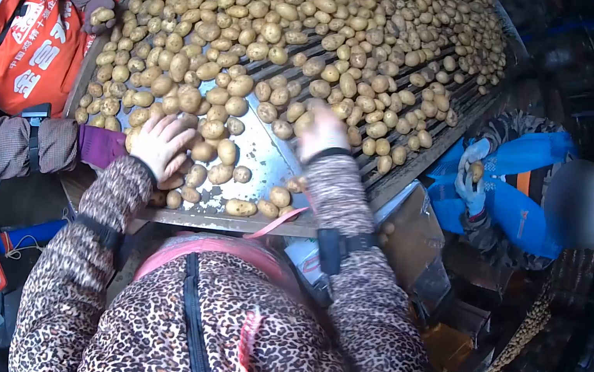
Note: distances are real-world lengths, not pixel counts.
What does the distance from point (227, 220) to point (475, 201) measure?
638 millimetres

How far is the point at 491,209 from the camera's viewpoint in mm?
519

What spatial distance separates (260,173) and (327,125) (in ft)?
0.662

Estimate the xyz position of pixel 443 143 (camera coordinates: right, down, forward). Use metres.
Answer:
(0.431, -0.130, 0.601)

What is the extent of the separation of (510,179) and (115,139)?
0.967 meters

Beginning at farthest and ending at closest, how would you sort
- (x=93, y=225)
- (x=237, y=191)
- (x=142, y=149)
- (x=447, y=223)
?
1. (x=447, y=223)
2. (x=237, y=191)
3. (x=142, y=149)
4. (x=93, y=225)

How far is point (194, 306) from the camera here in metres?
0.194

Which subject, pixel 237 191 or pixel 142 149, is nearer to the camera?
pixel 142 149

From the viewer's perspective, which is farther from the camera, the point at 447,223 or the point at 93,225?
the point at 447,223

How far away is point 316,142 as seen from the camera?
1.291ft

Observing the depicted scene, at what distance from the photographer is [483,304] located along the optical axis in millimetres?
1255

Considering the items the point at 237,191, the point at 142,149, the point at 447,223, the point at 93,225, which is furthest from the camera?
the point at 447,223

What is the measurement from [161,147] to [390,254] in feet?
2.470

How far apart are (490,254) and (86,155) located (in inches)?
42.92

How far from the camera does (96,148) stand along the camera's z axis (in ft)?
1.085

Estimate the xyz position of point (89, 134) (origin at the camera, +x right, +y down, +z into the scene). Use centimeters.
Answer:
(-38.8, -10.3, 31.4)

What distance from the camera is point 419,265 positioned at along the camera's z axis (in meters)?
0.630

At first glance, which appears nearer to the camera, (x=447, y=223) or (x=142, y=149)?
(x=142, y=149)

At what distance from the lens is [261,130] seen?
20.48 inches

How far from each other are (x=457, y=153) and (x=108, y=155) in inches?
38.15

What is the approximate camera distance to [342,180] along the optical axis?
14.36 inches

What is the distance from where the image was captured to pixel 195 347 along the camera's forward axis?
146 mm

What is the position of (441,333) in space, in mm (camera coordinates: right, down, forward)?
(995, 982, 1174)
